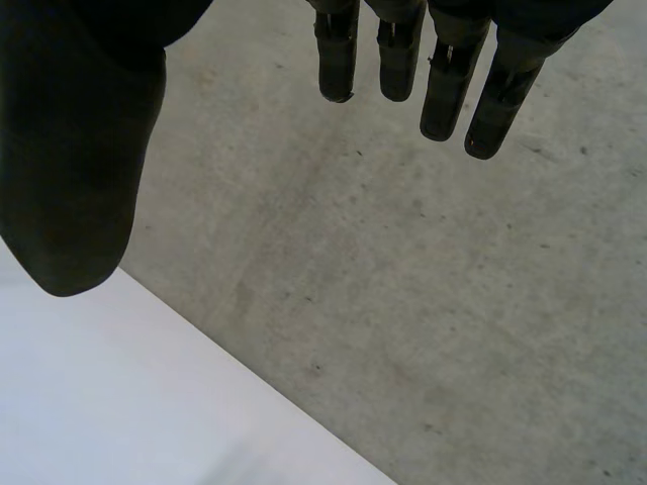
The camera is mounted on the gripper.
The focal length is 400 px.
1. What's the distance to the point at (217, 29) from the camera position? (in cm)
74.2 cm
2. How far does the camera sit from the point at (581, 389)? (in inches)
22.9 in
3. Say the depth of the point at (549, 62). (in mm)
597 mm
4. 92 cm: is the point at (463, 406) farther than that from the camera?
no
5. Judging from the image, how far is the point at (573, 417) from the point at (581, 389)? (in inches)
1.7 in
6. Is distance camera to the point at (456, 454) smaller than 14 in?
no
